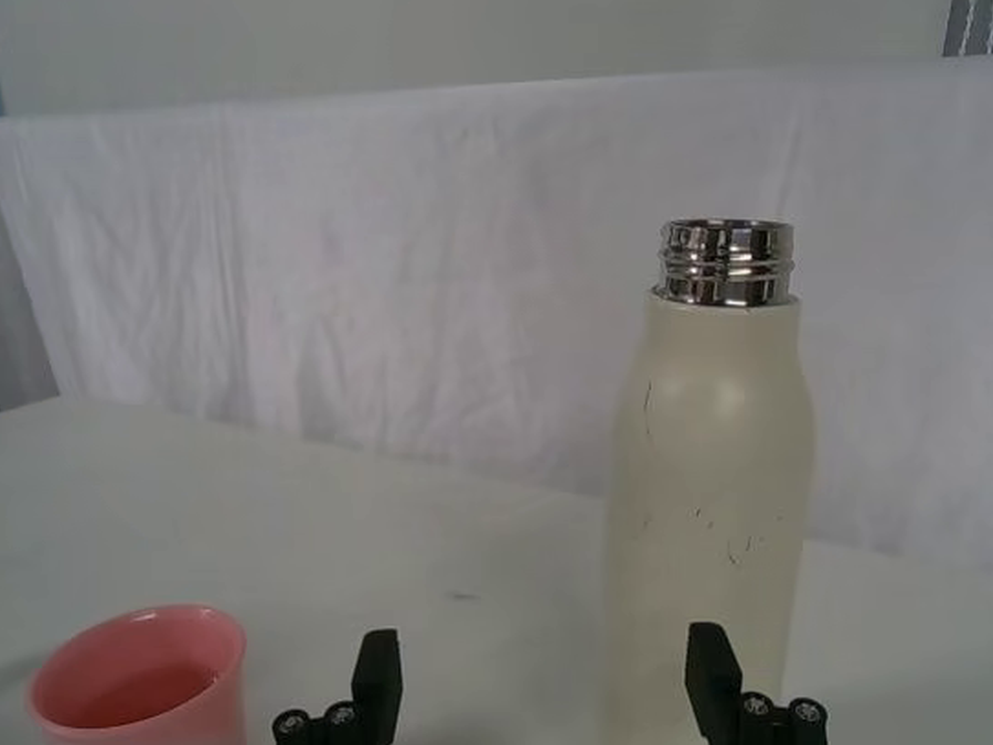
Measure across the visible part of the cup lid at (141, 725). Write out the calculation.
Physical size ≈ 6.2 cm
Opposite edges: (43, 727), (244, 723)
Size in the image = sqrt((244 - 43)^2 + (727 - 723)^2) = 201 px
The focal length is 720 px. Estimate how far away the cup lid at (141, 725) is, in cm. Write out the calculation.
Depth = focal length * physical size / size in the image = 720 * 6.2 / 201 = 22.2 cm
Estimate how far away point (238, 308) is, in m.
0.755
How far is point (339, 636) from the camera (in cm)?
40.0
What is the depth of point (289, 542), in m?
0.500
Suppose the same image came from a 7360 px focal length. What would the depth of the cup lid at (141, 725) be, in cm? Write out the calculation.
Depth = focal length * physical size / size in the image = 7360 * 6.2 / 201 = 227.0 cm
